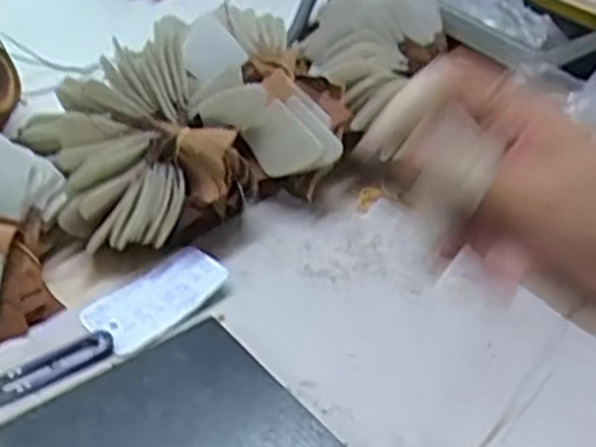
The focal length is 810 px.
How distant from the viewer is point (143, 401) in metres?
0.487

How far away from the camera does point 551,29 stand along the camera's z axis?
750 millimetres

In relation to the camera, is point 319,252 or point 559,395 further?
point 319,252

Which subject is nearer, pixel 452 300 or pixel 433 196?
pixel 433 196

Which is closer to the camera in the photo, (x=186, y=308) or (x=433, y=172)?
(x=433, y=172)

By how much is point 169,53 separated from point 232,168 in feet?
0.348

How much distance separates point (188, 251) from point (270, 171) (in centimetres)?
10.0

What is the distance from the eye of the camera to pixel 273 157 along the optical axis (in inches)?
25.46

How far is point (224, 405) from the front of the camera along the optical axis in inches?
19.39

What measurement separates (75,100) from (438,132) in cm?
39.2

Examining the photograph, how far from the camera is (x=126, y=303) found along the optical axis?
0.574 metres

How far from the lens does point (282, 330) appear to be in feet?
1.863

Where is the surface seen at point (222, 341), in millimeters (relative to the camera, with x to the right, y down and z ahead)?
(-49, 77, 528)

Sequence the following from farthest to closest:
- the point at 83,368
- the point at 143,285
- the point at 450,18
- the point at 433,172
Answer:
1. the point at 450,18
2. the point at 143,285
3. the point at 83,368
4. the point at 433,172

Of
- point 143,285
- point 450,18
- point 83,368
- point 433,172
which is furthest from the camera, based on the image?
point 450,18

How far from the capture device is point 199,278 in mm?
584

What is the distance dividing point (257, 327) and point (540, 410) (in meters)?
0.198

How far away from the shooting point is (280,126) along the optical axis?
0.637m

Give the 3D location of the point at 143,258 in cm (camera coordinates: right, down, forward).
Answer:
(-11.4, 2.6, 59.7)

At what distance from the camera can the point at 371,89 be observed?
2.218 ft

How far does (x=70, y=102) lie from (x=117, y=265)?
0.452 feet

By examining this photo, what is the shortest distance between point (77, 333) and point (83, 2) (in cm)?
45.9

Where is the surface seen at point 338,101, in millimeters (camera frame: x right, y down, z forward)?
(32, -97, 642)
